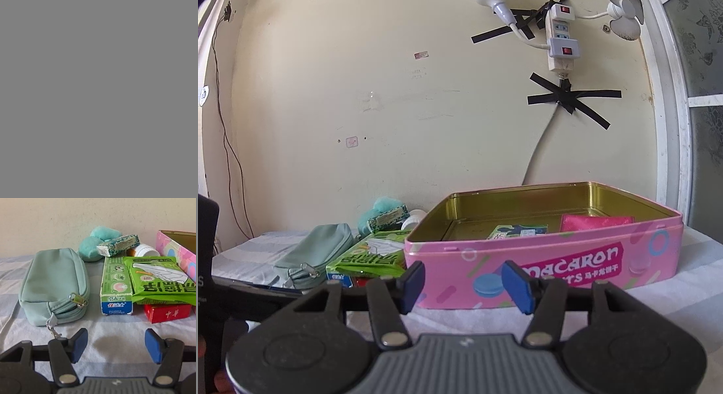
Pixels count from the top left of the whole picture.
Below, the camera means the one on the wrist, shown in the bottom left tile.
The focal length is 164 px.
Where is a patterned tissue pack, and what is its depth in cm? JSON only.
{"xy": [120, 243], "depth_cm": 30.2}
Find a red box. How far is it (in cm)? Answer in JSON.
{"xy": [167, 313], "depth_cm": 19.1}
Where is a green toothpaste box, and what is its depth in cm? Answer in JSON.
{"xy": [116, 286], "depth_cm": 21.1}
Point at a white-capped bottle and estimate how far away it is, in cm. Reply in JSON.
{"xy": [145, 250], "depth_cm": 30.3}
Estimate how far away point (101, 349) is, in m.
0.16
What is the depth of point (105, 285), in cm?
21.3
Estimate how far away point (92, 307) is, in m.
0.22
